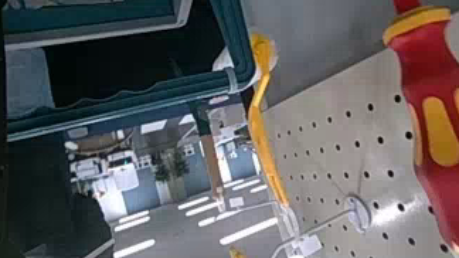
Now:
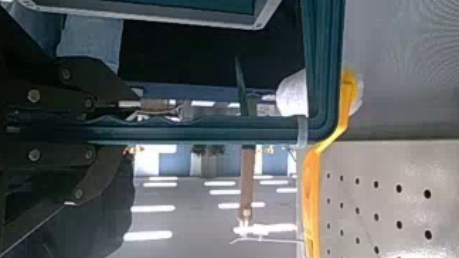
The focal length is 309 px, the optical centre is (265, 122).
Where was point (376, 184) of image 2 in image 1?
[314, 125]
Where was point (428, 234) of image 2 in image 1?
[357, 143]
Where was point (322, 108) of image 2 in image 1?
[241, 56]
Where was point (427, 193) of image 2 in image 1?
[348, 113]
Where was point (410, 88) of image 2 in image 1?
[320, 42]
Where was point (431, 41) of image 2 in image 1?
[323, 0]
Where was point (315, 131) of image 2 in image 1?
[241, 75]
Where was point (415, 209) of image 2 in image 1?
[344, 129]
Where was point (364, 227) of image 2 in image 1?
[316, 163]
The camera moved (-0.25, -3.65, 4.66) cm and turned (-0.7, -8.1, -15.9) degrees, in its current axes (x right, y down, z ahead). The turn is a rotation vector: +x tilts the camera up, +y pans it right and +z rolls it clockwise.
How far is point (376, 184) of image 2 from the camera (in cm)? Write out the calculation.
Match in image 1: (314, 125)
Lens distortion: small
Corrected for the turn = (314, 125) rotated by (0.7, 8.1, 15.9) degrees = (357, 141)
Disparity in y = 141 - 184 = -43 px
Pixels from centre = 141 - 122 = 19 px
Depth = (focal length × move down - pixels from centre × move ahead) / disparity = (309 × (-3.65) - 19 × 4.66) / (-43) = (-1127.85 - 88.54) / (-43) = -1216.39 / (-43) = 28.3 cm
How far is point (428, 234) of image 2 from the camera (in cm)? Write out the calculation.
Match in image 1: (357, 143)
Lens distortion: small
Corrected for the turn = (357, 143) rotated by (0.7, 8.1, 15.9) degrees = (397, 172)
Disparity in y = 172 - 234 = -62 px
Pixels from centre = 172 - 122 = 50 px
Depth = (focal length × move down - pixels from centre × move ahead) / disparity = (309 × (-3.65) - 50 × 4.66) / (-62) = (-1127.85 - 233) / (-62) = -1360.85 / (-62) = 21.9 cm
